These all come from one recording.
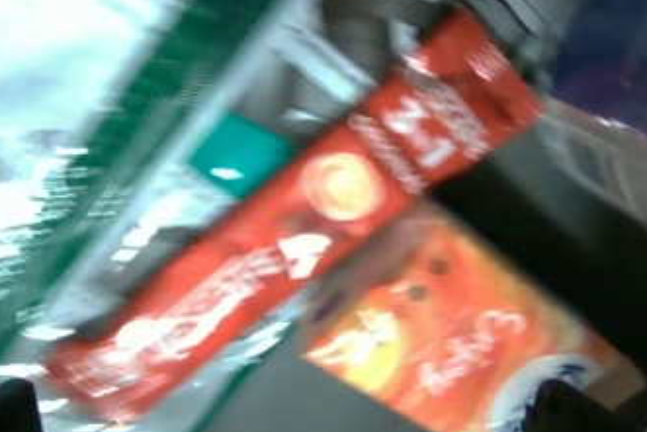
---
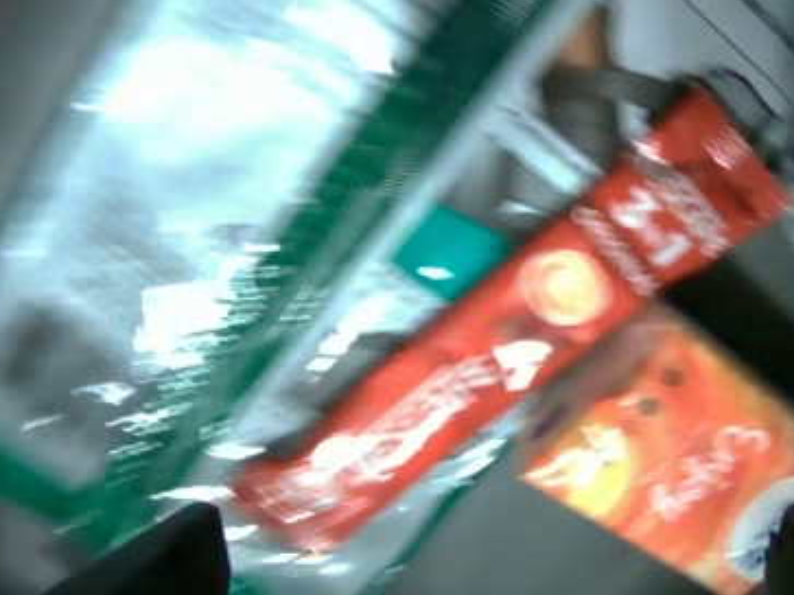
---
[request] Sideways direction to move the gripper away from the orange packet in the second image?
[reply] left
